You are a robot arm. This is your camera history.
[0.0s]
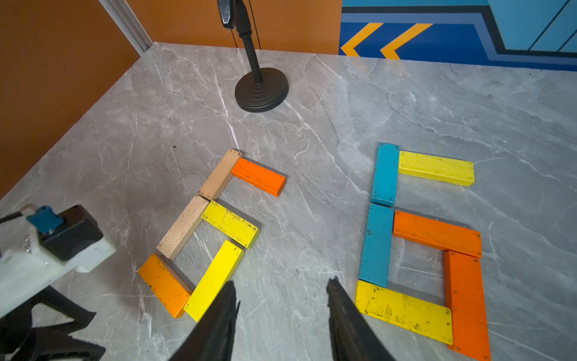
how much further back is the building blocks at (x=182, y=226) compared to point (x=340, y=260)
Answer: The gap is 46 mm.
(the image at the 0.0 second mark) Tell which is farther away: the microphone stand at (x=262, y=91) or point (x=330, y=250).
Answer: The farther one is the microphone stand at (x=262, y=91).
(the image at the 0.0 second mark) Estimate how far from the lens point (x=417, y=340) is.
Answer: The depth is 212 mm.
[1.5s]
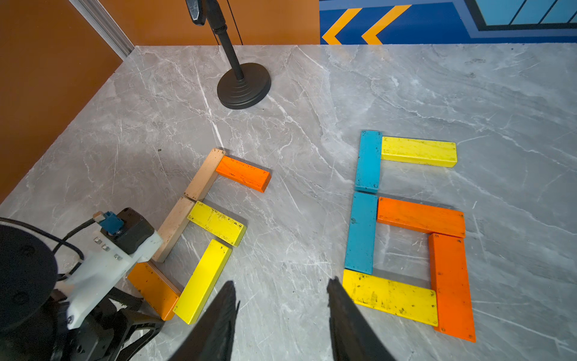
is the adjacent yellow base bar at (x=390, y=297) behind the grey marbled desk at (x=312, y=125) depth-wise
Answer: No
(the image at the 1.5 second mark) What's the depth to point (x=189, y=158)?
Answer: 378 mm from the camera.
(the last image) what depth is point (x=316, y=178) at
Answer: 306 mm from the camera.
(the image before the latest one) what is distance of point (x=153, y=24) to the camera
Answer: The camera is 601 mm from point (x=153, y=24).
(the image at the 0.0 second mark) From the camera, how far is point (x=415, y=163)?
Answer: Roughly 288 mm.
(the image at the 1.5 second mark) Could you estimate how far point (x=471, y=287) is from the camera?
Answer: Looks like 214 mm.
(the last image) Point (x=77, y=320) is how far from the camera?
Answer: 172 mm, roughly.
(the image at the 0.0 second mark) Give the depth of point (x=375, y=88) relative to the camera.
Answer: Somewhere near 387 mm.
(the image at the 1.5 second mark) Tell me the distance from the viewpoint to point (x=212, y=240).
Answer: That's 281 mm.
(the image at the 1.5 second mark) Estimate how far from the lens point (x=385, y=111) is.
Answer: Close to 334 mm.
